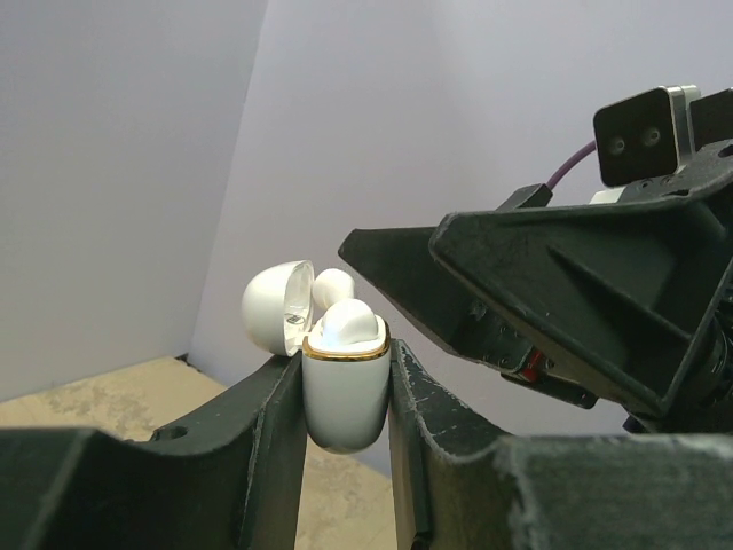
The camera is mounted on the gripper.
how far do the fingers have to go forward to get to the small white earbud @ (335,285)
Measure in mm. The small white earbud @ (335,285): 14 mm.
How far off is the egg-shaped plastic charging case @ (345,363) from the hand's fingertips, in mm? About 43 mm from the egg-shaped plastic charging case @ (345,363).
